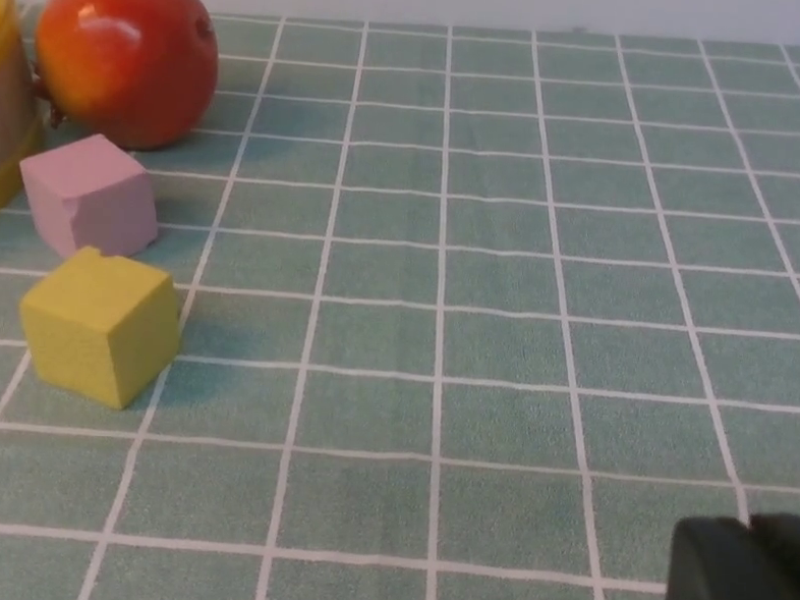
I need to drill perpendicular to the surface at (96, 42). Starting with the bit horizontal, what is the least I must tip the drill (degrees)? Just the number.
27
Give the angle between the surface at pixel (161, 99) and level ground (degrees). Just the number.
84
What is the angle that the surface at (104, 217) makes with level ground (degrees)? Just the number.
90
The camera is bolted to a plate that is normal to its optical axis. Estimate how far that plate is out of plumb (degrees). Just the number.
39
